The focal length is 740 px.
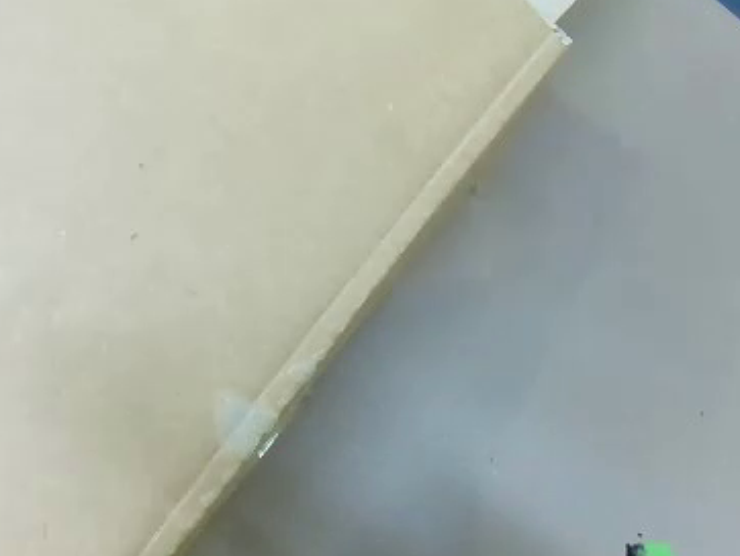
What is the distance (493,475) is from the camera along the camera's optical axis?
25.2 cm

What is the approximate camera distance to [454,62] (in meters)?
0.167

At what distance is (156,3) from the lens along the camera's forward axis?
0.145m

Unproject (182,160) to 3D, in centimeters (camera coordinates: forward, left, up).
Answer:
(14.5, 3.8, 2.4)

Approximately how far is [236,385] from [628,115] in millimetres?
223

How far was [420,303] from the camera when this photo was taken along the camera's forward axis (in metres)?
0.265

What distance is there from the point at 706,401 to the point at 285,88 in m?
0.208

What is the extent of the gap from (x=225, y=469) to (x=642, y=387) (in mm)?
181

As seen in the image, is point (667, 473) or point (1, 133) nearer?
point (1, 133)

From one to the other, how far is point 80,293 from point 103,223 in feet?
0.047

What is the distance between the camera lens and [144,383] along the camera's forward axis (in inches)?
5.48

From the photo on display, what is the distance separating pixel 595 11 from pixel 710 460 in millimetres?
200

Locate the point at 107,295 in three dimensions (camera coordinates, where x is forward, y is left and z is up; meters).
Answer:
(0.138, 0.051, -0.003)

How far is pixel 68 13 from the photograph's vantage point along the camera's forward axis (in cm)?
13.9

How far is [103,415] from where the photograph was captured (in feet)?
0.446

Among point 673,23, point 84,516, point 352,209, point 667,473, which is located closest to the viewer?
point 84,516

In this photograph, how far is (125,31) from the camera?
14.3cm

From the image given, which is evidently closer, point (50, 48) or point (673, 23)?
point (50, 48)

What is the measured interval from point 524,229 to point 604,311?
44 millimetres

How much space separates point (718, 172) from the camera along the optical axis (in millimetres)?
294

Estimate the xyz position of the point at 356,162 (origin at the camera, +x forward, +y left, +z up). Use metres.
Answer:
(0.157, 0.003, 0.025)

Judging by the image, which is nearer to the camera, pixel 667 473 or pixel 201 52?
pixel 201 52

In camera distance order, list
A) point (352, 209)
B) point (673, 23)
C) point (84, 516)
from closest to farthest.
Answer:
point (84, 516), point (352, 209), point (673, 23)
